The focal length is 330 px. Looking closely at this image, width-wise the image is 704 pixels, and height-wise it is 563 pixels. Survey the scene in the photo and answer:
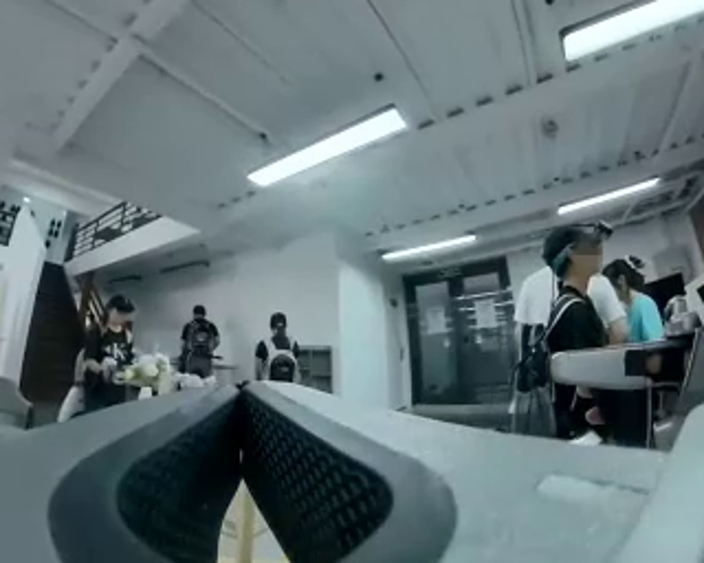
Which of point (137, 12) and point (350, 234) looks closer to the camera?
point (137, 12)

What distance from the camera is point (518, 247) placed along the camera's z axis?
17.330 ft

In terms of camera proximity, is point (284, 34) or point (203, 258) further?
point (203, 258)

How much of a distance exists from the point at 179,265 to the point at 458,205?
451.0cm

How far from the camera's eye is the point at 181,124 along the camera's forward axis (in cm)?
217.2

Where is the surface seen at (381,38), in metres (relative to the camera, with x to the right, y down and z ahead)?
(0.263, -1.412, 1.709)

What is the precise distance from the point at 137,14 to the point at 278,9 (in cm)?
81.4

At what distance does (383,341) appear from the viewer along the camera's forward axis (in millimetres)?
5185

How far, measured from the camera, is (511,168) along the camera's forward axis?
3.399m

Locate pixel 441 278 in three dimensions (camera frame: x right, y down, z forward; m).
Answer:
(1.543, -0.038, 6.038)

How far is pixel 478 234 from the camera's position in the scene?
480.5cm

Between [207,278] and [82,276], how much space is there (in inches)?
127.98

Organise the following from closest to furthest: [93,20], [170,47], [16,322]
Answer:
1. [93,20]
2. [170,47]
3. [16,322]

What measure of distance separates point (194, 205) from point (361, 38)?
2.629m

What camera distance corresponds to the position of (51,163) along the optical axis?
1.947m

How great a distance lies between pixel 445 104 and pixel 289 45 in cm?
128.9

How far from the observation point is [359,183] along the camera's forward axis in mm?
3455

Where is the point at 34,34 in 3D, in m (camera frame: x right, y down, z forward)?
(-1.824, -1.464, 1.018)

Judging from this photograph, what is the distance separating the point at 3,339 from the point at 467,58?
612.3 centimetres

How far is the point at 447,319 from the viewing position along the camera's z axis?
590.0 cm

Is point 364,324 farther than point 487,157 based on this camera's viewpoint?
Yes

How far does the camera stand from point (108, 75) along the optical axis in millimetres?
1386

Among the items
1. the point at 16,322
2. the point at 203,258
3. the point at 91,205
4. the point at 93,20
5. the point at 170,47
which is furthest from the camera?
the point at 91,205
